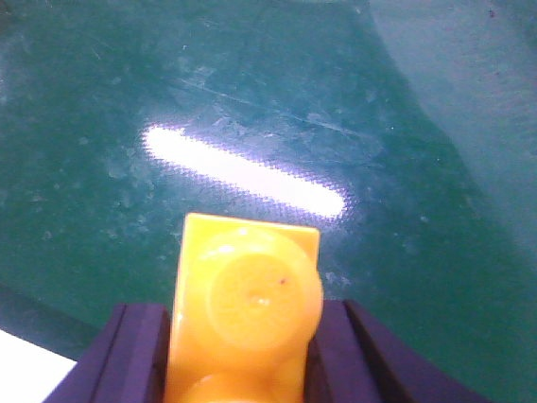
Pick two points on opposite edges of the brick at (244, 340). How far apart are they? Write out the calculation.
Physical size ≈ 3.0 cm
Edges: (170, 332), (307, 348)
Size in the image = √((307 - 170)² + (348 - 332)²) = 138 px
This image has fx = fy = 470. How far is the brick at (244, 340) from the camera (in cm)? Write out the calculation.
Distance from the camera = focal length × physical size / size in the image = 470 × 3.0 / 138 = 10.2 cm
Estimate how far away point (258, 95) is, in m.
0.451
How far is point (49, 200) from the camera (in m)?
0.371
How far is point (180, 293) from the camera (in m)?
0.103
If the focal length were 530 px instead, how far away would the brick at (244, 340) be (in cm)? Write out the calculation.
Distance from the camera = focal length × physical size / size in the image = 530 × 3.0 / 138 = 11.5 cm
